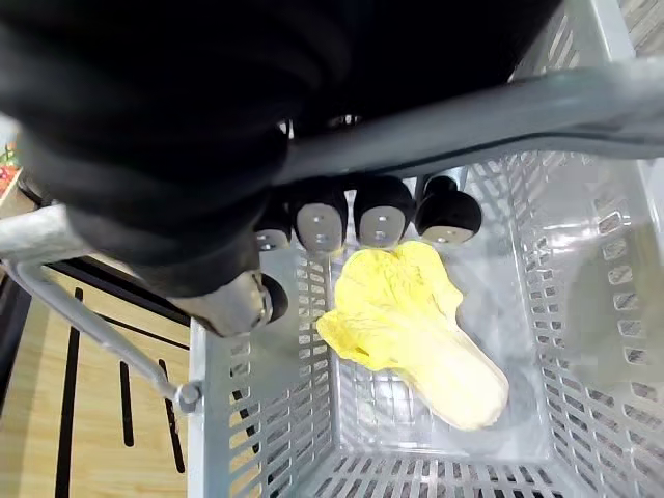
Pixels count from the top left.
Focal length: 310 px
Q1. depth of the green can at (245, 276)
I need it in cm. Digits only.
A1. No green can in view.

Q2. Where in the image can you see the basket?
A2. (486, 301)

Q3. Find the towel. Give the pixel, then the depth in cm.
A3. No towel in this image.

Q4. hey which is further back, the spot at pixel (573, 100) or the spot at pixel (500, 293)
A4. spot at pixel (500, 293)

